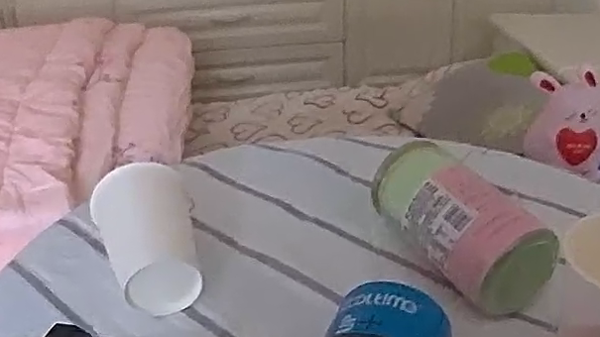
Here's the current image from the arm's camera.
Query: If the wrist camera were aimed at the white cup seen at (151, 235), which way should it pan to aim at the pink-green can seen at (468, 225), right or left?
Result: right
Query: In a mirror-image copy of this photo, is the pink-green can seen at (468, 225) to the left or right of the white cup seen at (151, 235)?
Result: left
